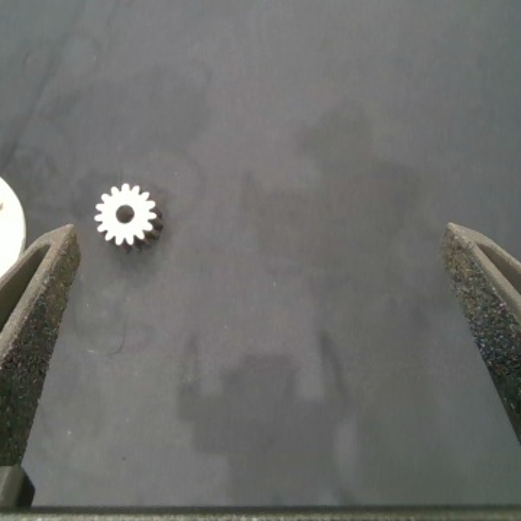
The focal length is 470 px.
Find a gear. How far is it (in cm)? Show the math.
Pixel: (128, 216)
Opposite edges: (105, 235), (152, 201)
Span in the image = sqrt((152 - 105)^2 + (235 - 201)^2) = 58 px
True span: about 4.7 cm
Depth = focal length * true span / span in the image = 470 * 4.7 / 58 = 38.1 cm
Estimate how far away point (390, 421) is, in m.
0.361
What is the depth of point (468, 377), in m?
0.361
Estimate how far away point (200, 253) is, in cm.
39.6
